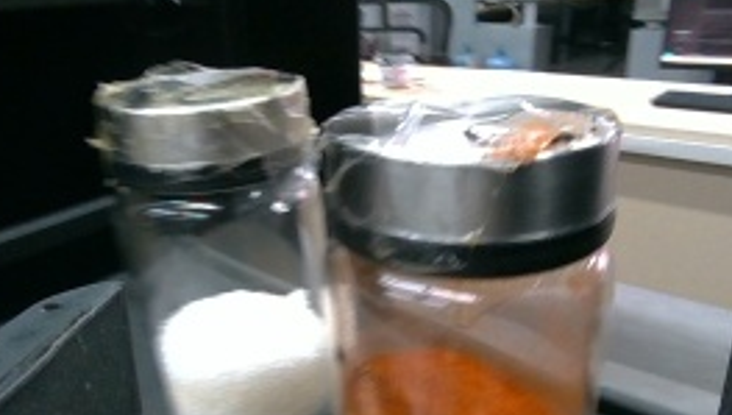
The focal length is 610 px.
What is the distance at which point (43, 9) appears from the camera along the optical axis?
3.893ft

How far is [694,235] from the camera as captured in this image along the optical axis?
139.1cm

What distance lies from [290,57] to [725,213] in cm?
100.3

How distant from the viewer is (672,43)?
1729 millimetres

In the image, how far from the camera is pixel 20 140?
1222mm

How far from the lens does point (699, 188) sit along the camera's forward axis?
4.464ft

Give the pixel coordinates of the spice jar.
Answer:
[468,343]

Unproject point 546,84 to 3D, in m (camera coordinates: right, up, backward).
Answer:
(0.558, 0.374, -1.897)

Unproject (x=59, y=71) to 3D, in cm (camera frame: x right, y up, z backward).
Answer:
(-61.9, 27.4, -125.0)

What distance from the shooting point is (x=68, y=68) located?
1262mm

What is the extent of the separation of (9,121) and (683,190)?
1441mm

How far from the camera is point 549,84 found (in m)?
1.896

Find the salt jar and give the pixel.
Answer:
[215, 260]

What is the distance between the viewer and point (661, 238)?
4.725 feet
